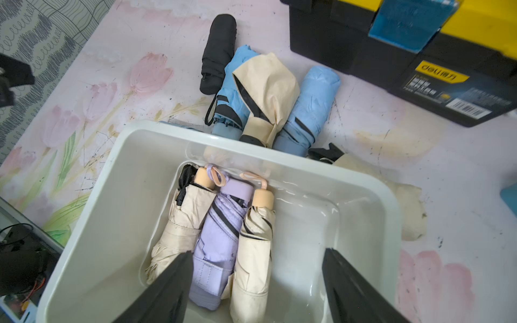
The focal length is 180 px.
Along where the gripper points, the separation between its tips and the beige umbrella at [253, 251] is 9.1 cm.
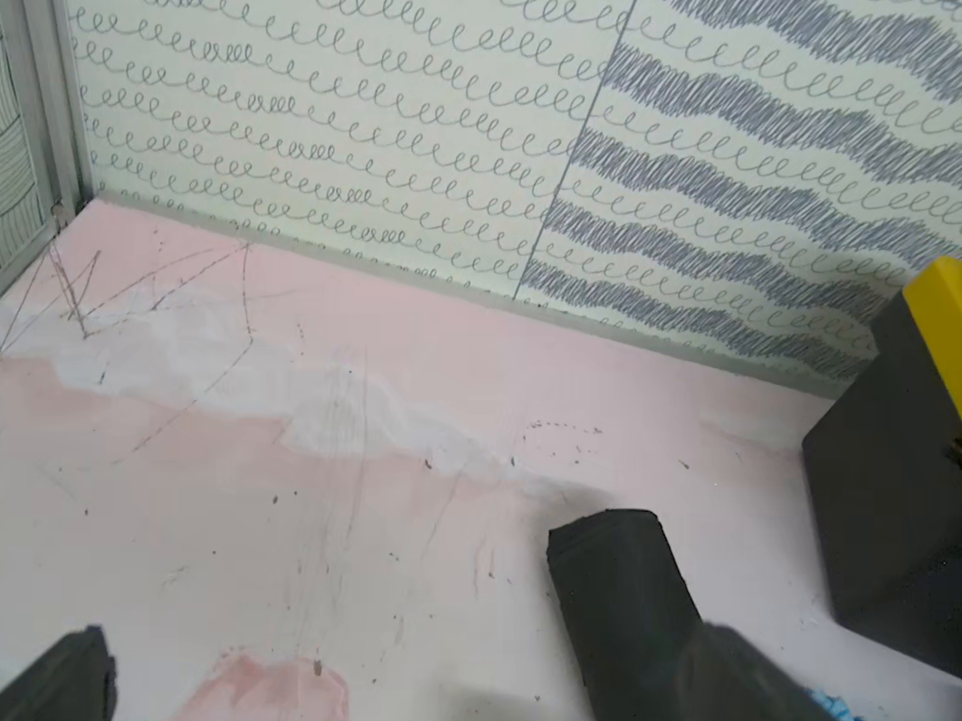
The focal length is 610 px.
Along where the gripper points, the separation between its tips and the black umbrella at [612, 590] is 15.0 cm.
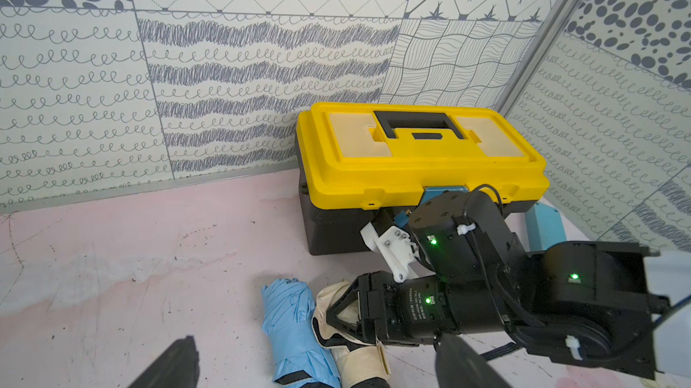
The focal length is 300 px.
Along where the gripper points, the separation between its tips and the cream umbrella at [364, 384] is 13.4 cm.
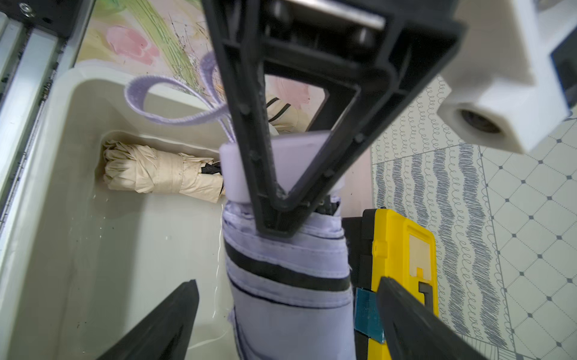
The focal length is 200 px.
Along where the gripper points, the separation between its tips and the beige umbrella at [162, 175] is 16.9 cm.
